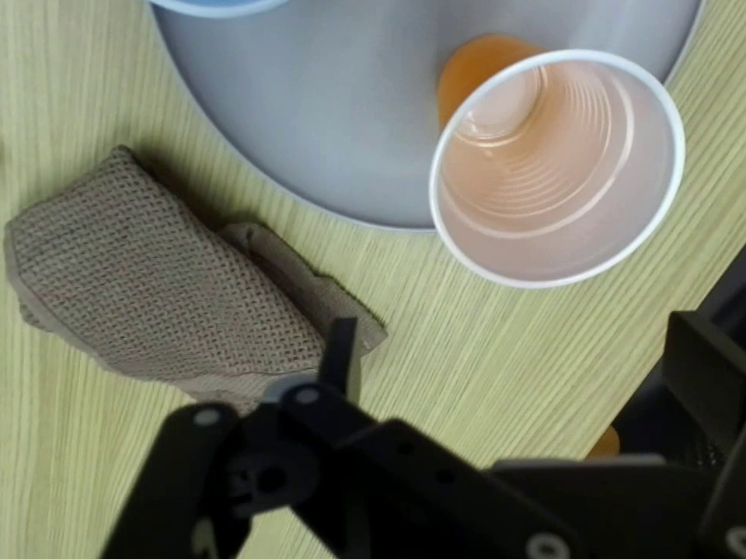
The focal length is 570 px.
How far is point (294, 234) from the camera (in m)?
0.35
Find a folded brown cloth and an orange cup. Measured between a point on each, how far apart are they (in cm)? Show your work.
Folded brown cloth: pixel (159, 287), depth ~ 32.0 cm
Orange cup: pixel (556, 170), depth ~ 27.2 cm
Offset across the image ~ 21.9 cm
Depth offset = 32.0 - 27.2 = 4.8 cm
Distance = sqrt(offset across the image**2 + depth offset**2) = sqrt(21.9**2 + 4.8**2) = 22.4 cm
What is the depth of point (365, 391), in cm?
41.6
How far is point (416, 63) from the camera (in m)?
0.29
